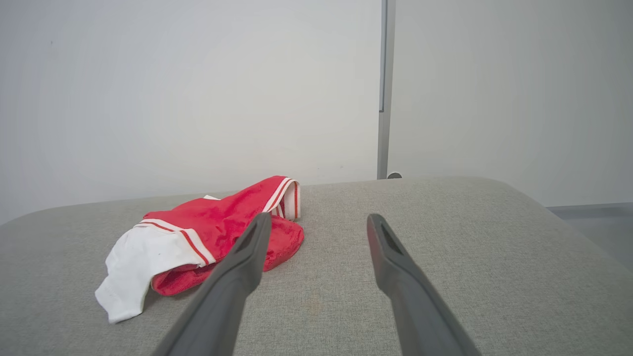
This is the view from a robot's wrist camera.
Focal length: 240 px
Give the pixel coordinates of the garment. (208,232)
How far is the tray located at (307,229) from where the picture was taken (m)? I can't see the tray here.
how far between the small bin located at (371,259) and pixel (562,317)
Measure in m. I don't see the small bin anywhere in the frame.
